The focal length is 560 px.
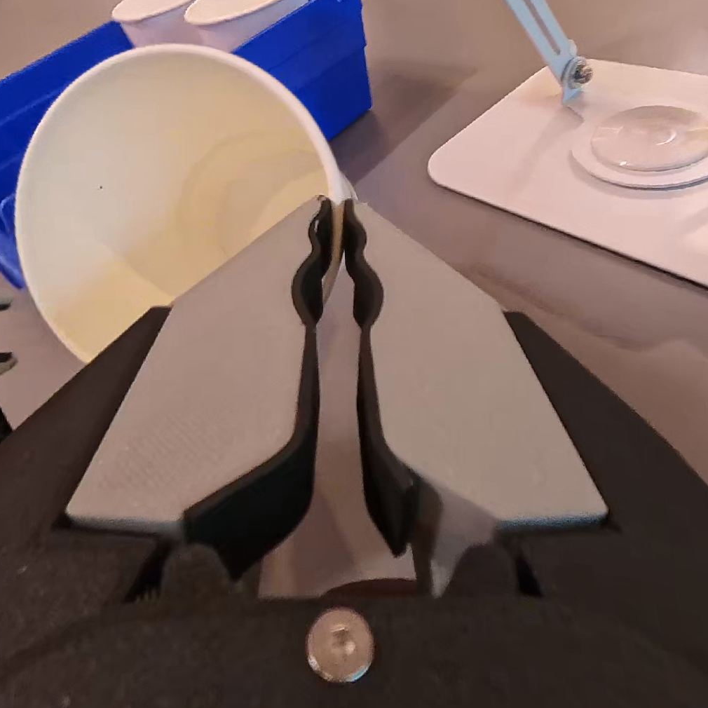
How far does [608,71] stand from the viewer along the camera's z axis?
1.210 ft

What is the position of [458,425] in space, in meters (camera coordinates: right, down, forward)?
(0.014, 0.008, 0.078)

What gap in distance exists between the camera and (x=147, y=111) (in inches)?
5.71

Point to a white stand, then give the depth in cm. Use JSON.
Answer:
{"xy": [685, 181], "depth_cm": 28.5}

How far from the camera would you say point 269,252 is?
10.7cm

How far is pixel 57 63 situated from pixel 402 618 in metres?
0.503

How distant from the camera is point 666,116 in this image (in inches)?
12.37

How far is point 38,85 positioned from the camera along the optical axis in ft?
1.352

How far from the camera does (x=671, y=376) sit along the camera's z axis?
235 millimetres

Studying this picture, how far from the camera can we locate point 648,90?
0.345 meters

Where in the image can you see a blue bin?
(306,79)

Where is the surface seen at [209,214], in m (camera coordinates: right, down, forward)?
(-0.046, -0.046, 0.172)

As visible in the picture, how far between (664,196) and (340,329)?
18.3 centimetres

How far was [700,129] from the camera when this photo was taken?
0.982ft

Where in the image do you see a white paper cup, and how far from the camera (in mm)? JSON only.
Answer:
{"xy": [161, 188], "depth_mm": 164}
